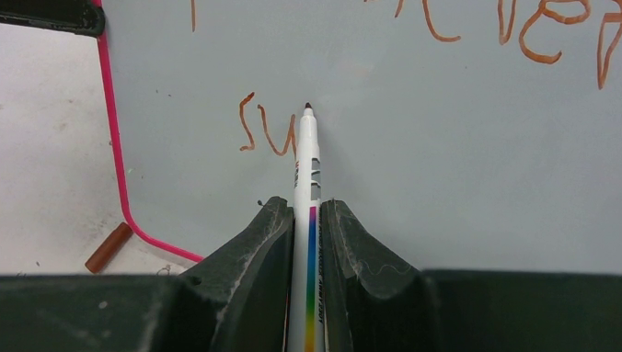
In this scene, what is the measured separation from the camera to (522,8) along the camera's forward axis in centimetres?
14.8

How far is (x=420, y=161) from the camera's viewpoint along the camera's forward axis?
192 millimetres

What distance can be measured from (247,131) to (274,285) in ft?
0.492

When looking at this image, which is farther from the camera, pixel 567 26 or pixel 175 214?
pixel 175 214

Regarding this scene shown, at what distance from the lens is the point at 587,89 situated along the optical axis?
0.153 metres

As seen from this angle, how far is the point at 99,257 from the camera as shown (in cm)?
30.4

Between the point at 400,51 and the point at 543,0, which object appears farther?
the point at 400,51

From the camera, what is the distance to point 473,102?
0.560 feet

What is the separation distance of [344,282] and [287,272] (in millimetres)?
40

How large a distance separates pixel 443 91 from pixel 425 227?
73 millimetres

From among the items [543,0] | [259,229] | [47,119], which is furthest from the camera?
[47,119]

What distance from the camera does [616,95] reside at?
0.495 feet

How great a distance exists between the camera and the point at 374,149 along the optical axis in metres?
0.197

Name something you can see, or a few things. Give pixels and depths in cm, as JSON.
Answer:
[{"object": "white marker", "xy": [305, 176], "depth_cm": 15.1}]

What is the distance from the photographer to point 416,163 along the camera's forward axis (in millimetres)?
193

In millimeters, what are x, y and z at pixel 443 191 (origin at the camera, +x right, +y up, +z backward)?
(65, -8, -195)

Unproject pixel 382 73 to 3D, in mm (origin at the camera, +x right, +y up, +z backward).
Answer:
(32, 47, -178)
